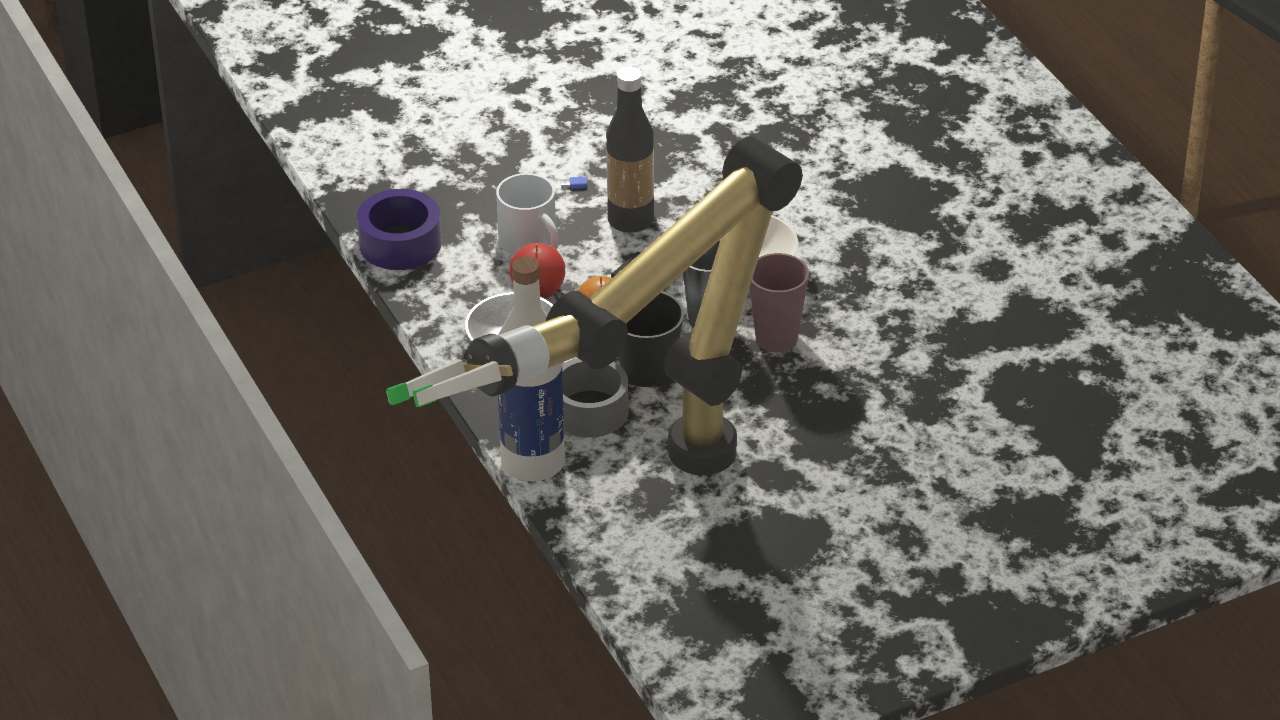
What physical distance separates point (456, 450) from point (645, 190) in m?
0.759

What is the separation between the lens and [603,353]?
368.7 cm

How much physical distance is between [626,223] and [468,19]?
0.519 metres

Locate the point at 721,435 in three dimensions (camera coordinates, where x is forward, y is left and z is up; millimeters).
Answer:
(4001, -96, -89)

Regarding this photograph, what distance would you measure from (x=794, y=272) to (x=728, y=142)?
389 mm

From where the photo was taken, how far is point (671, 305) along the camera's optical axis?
4.112 m

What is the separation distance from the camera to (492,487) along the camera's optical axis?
4.866 metres

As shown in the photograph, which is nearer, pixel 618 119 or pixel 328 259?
pixel 618 119

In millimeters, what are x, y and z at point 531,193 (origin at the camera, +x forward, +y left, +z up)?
(4333, 139, 213)

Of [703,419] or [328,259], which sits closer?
[703,419]

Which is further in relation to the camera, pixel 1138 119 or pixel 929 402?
pixel 1138 119

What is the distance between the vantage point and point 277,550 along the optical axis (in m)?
3.669

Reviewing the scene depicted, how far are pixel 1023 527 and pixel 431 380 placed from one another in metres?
0.760

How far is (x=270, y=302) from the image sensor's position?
5.178m

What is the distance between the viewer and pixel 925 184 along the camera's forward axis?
4.415 metres

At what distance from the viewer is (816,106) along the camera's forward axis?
454.3 centimetres

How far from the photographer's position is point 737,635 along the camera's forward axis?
380.7 centimetres
